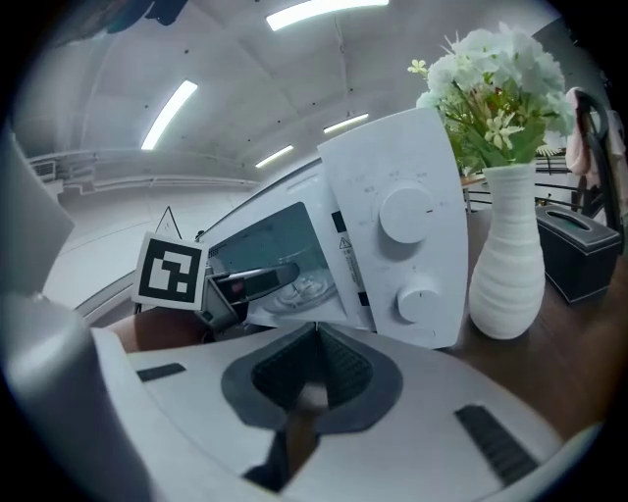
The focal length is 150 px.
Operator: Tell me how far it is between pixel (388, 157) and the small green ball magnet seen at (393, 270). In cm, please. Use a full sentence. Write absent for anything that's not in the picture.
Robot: absent
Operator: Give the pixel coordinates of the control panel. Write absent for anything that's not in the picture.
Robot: (408, 235)
